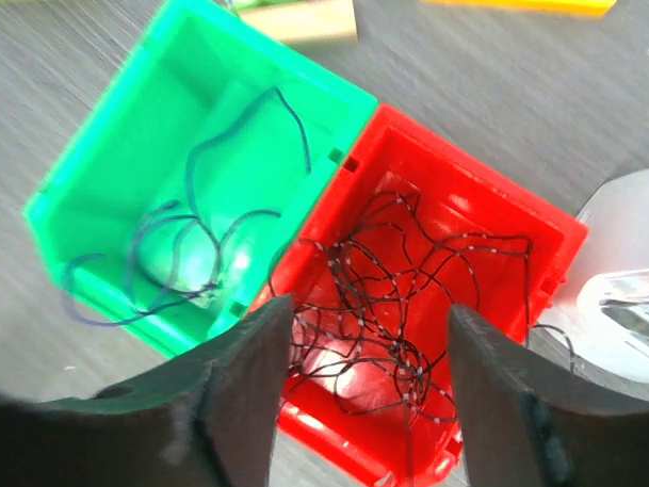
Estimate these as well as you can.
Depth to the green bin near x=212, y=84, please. 285 millimeters
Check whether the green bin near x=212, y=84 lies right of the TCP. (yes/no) no
